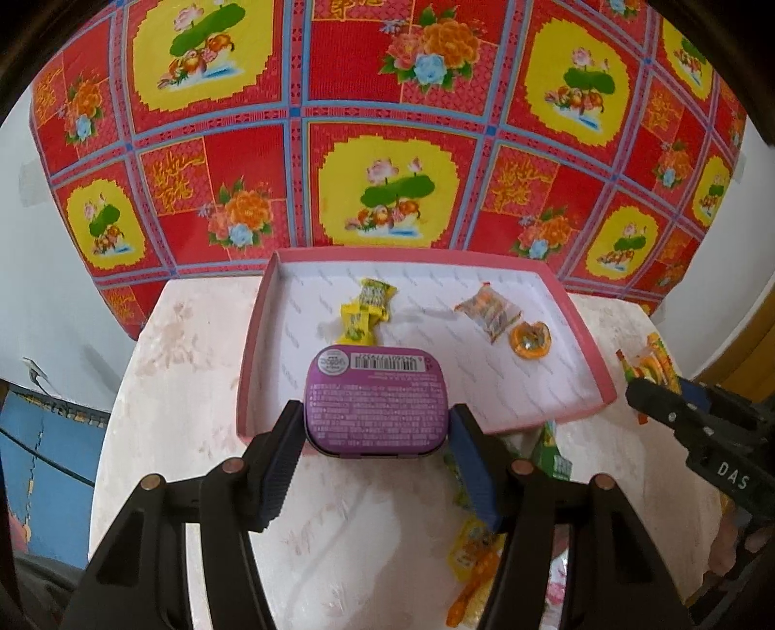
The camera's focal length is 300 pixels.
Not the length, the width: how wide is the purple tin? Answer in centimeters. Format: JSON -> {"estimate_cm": 5.6}
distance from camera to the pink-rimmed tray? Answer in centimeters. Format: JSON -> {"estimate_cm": 21.2}
